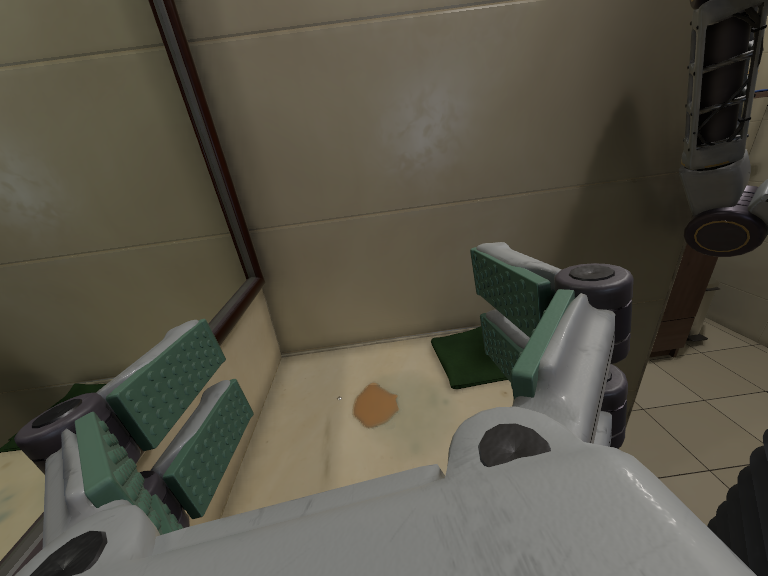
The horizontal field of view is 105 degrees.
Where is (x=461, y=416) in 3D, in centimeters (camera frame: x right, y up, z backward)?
(13.2, -21.9, -50.6)

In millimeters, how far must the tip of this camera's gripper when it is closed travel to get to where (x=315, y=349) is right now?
627

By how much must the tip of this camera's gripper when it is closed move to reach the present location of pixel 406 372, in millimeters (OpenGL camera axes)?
(59, -155, -492)

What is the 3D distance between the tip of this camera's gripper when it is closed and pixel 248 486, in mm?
457

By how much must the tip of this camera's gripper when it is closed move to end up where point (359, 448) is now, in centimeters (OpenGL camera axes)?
(-2.7, -23.5, -34.8)

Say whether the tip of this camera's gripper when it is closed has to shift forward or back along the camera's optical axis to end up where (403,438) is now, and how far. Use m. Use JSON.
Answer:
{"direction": "forward", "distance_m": 0.355}

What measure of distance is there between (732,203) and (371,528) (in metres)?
0.80

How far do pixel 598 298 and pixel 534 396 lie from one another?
0.110 ft

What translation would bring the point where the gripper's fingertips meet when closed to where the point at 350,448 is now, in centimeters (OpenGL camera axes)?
(-4.1, -23.6, -35.0)

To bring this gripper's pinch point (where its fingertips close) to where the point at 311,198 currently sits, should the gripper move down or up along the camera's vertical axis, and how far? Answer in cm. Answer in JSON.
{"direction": "up", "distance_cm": 19.4}

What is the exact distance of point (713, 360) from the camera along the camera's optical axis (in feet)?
5.37

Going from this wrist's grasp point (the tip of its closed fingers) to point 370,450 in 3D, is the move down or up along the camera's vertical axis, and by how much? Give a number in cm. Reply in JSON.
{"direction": "down", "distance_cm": 23.5}

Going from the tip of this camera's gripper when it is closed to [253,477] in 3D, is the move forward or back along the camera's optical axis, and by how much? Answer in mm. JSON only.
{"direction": "forward", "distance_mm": 326}

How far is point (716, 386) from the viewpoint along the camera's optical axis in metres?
1.49

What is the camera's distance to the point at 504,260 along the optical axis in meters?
0.10

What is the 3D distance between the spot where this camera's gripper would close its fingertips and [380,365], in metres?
0.54

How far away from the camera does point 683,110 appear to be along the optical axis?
0.55 meters

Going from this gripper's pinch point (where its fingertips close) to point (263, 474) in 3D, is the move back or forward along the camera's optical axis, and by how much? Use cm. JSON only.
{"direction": "forward", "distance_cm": 32.8}

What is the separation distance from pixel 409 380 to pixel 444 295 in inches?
8.20

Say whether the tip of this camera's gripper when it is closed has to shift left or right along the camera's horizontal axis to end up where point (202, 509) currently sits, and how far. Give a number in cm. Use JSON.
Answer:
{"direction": "left", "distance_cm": 4.5}
